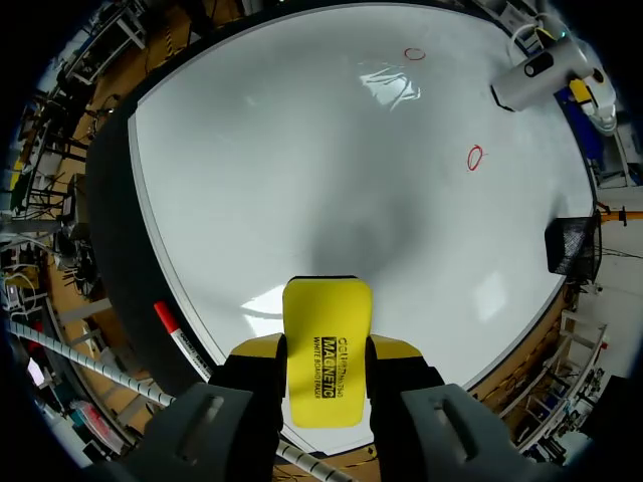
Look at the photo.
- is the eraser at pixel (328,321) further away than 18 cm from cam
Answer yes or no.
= no
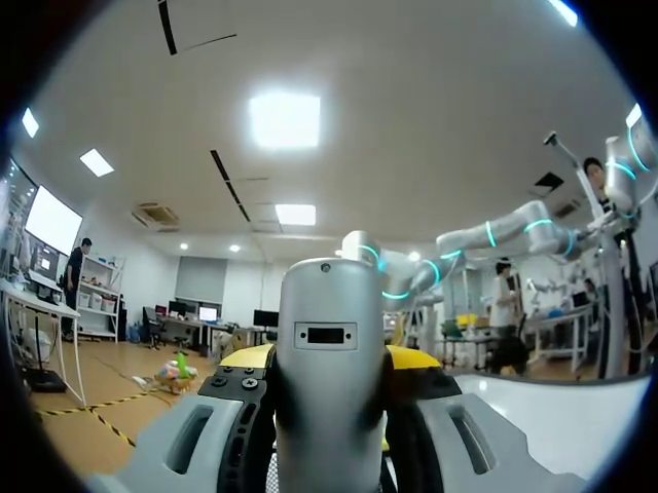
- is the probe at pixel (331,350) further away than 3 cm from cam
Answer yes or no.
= yes
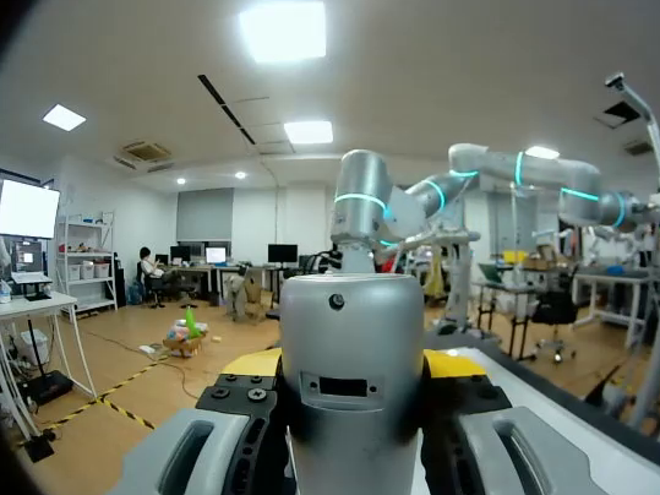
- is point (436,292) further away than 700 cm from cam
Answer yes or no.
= no
